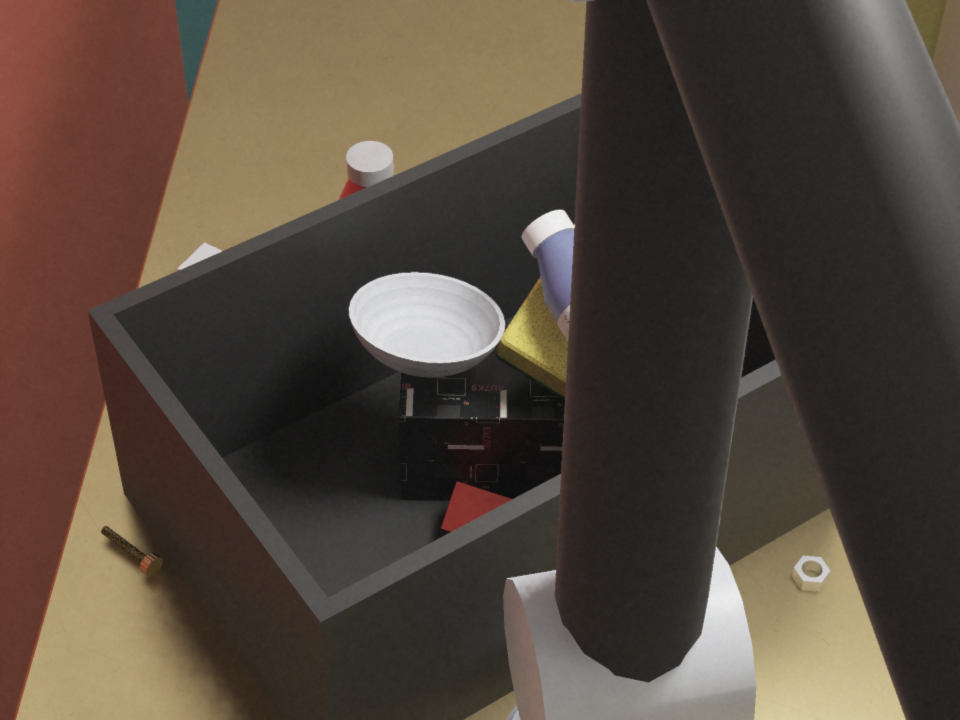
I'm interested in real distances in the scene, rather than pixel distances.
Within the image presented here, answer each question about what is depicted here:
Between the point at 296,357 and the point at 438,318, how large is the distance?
103mm

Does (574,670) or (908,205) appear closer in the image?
(908,205)

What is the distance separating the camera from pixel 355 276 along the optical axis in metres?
1.222

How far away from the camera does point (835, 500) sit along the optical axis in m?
0.550

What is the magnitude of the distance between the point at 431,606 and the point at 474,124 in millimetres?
557

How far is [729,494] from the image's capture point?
1.149 metres

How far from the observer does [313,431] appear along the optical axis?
1.278 metres

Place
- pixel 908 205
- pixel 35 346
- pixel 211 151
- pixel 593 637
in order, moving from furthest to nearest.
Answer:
pixel 35 346 > pixel 211 151 > pixel 593 637 > pixel 908 205

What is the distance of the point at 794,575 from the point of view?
1.203 metres

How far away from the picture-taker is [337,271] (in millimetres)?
1209

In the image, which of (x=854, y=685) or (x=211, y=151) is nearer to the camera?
(x=854, y=685)

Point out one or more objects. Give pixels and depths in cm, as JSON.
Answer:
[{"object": "bowl", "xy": [426, 323], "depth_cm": 119.9}]

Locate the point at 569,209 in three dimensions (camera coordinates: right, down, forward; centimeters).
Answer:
(6.0, -10.2, 130.9)

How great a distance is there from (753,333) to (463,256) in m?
0.196

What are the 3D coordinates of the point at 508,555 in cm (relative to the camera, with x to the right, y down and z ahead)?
(1.5, 10.5, 104.3)

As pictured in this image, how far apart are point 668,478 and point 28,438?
133.7 centimetres

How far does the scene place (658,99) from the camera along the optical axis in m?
0.699

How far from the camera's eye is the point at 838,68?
0.574m
